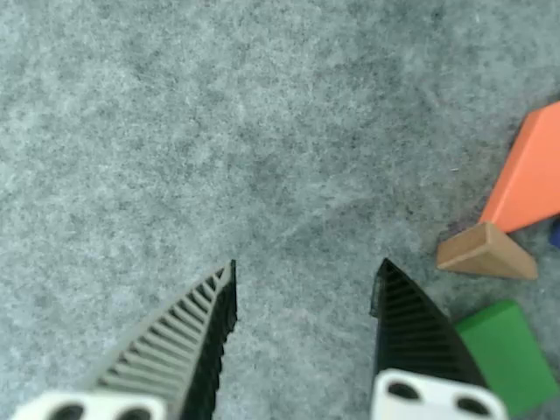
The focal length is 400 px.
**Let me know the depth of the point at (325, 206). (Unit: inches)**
5.4 in

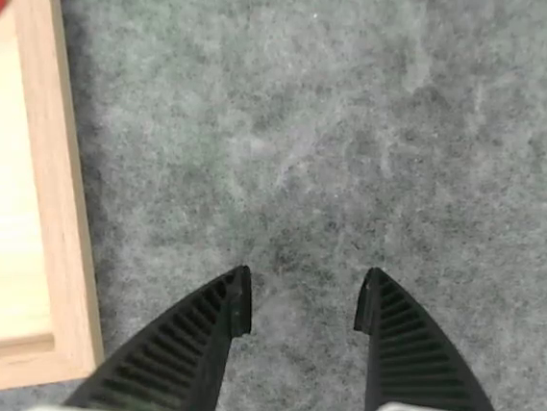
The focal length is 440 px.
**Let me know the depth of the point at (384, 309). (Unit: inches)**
4.3 in

